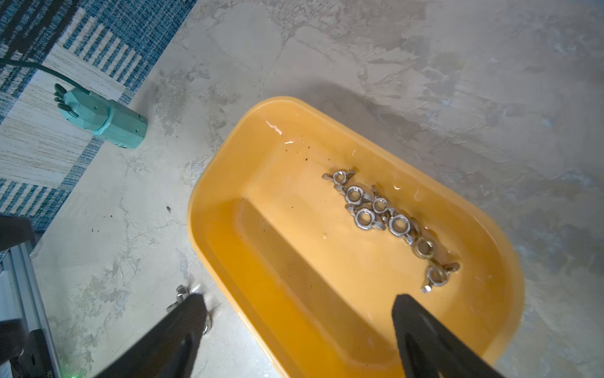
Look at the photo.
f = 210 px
Which is the closer of the two, the surface at (87, 183) or the surface at (524, 363)?
A) the surface at (524, 363) B) the surface at (87, 183)
-> A)
What distance separates the surface at (310, 63) from the camera?
A) 604 mm B) 289 mm
-> B)
What's the distance to the surface at (540, 104) from the camera position?
A) 87 mm B) 188 mm
-> B)
Which of the surface at (53, 298) or the surface at (371, 330) is the shorter distance from the camera?
A) the surface at (371, 330) B) the surface at (53, 298)
-> A)
Depth to the surface at (220, 335), please.
A) 436 mm B) 141 mm C) 248 mm D) 766 mm
-> C)
How far off is the surface at (53, 298) from the surface at (220, 335)?
A) 360 mm B) 753 mm
-> A)
